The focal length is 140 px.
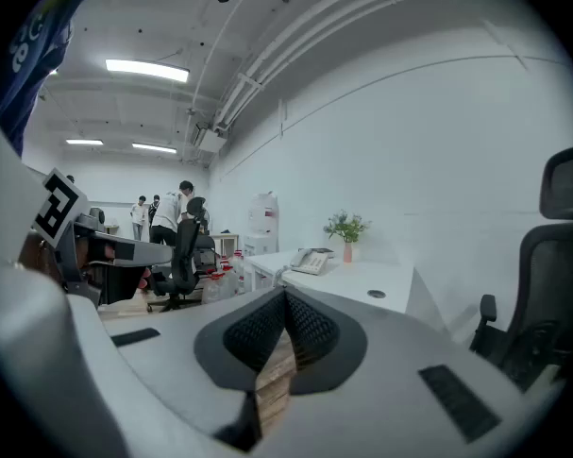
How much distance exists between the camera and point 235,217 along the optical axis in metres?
2.792

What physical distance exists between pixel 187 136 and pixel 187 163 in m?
1.887

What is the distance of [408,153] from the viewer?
661 millimetres

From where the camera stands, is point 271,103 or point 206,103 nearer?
point 271,103

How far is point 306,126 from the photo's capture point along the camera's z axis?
1.298 metres

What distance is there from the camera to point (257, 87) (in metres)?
1.344

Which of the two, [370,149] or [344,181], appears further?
[344,181]

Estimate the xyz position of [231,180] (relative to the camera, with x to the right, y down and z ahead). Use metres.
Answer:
(-1.257, -1.095, 3.021)

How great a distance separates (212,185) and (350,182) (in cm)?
482.4

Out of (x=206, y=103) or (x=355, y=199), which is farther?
(x=206, y=103)

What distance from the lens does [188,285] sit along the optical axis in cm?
113.5

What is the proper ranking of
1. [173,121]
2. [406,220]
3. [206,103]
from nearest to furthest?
[406,220] → [206,103] → [173,121]

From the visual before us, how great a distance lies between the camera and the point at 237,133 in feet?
9.457

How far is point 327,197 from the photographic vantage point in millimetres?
1160

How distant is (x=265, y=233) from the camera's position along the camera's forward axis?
5.379 ft

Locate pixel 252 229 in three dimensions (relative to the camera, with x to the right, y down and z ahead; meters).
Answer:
(-0.394, 0.002, 1.626)

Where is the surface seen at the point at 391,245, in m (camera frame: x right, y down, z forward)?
(0.662, 0.111, 0.793)

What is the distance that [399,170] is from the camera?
0.718m

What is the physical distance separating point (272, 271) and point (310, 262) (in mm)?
199

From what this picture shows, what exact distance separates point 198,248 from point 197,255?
0.350 ft

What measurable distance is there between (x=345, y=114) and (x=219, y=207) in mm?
3711

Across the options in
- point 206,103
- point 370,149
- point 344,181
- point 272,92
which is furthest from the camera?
point 206,103

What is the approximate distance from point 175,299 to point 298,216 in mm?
1584
